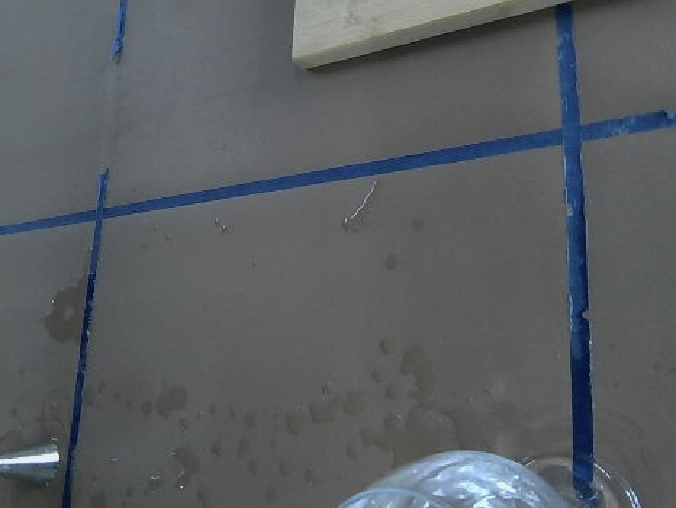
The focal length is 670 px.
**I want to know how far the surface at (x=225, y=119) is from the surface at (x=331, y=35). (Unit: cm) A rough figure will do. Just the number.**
11

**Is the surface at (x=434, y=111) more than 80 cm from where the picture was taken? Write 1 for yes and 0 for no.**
0

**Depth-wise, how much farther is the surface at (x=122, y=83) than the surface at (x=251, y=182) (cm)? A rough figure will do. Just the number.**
11

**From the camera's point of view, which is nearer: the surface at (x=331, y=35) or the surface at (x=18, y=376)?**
surface at (x=331, y=35)

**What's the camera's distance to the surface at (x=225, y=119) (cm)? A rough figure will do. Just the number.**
53

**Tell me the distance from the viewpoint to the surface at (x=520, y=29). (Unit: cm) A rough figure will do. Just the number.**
42

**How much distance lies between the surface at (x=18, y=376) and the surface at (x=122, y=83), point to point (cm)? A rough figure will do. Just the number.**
28

